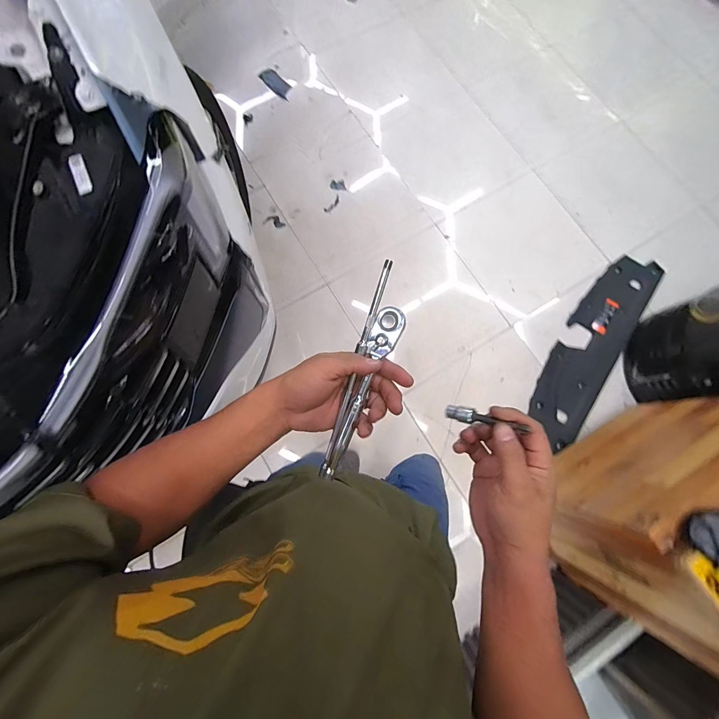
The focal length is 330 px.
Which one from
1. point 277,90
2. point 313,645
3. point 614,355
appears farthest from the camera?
point 277,90

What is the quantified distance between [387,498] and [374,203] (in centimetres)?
142.5

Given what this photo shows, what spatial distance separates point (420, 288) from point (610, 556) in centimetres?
118.4

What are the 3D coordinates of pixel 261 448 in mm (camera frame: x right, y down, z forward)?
(-105, 95, 355)

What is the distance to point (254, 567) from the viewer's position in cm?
27.4

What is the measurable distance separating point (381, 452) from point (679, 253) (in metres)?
1.746

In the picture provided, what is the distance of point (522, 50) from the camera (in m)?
1.931

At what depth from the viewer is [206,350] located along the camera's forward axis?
2.236 ft

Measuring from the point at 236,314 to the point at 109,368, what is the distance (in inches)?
11.23

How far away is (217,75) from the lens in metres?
1.723

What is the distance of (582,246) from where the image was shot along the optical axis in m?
1.616

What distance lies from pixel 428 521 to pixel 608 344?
4.575ft

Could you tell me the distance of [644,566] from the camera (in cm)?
74.6

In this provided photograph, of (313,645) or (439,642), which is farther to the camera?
(439,642)

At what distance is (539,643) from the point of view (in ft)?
0.905

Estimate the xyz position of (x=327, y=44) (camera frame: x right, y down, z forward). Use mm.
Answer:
(-194, -1899, 2000)

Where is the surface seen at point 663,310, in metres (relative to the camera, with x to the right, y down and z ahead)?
(1.375, -0.220, 1.497)

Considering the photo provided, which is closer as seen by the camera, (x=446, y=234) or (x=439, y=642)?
(x=439, y=642)

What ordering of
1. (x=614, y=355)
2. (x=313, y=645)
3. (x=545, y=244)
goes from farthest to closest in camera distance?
1. (x=545, y=244)
2. (x=614, y=355)
3. (x=313, y=645)

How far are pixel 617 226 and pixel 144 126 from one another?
83.36 inches

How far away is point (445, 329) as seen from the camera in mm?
1478

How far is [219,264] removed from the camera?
2.192ft
